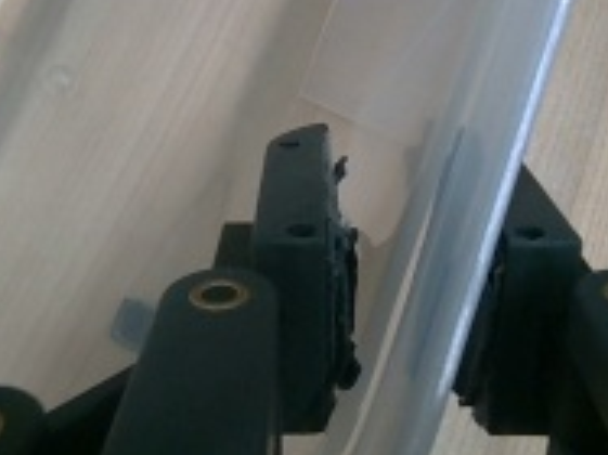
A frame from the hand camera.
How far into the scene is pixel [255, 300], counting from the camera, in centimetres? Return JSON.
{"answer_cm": 7}
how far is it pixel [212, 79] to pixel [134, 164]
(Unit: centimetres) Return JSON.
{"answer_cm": 3}
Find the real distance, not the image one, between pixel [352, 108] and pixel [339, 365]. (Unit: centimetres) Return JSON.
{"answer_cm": 10}
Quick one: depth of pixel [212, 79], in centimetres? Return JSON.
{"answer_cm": 17}
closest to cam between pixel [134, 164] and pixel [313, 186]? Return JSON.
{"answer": "pixel [313, 186]"}
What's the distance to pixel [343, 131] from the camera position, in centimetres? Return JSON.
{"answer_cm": 17}
